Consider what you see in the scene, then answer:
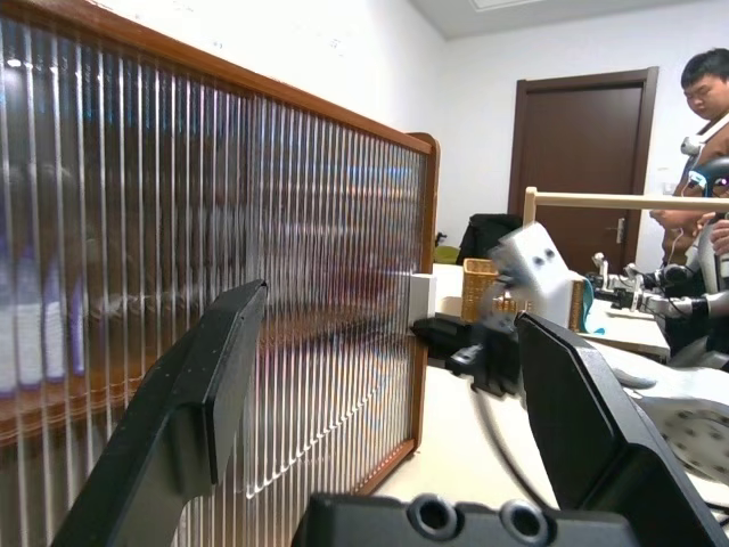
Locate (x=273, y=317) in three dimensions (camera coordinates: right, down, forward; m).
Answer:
(-0.051, 0.025, 0.254)

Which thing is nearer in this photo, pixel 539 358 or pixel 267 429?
pixel 539 358

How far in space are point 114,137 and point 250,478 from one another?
0.187m

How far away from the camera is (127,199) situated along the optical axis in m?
0.177

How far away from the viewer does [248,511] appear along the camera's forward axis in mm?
251

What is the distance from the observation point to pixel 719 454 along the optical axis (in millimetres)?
274

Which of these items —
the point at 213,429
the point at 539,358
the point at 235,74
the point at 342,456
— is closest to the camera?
the point at 213,429

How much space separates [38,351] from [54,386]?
0.050 feet

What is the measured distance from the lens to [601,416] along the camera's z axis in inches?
2.90

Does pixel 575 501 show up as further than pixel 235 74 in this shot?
No

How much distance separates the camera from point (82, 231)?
165mm

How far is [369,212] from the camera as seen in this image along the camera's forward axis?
1.090ft

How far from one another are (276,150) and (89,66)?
10.0cm

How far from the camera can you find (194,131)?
0.654 ft

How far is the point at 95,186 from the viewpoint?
16.6 cm

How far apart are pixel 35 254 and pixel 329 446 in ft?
0.737

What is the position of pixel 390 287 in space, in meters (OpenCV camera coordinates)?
(0.021, 0.012, 0.368)
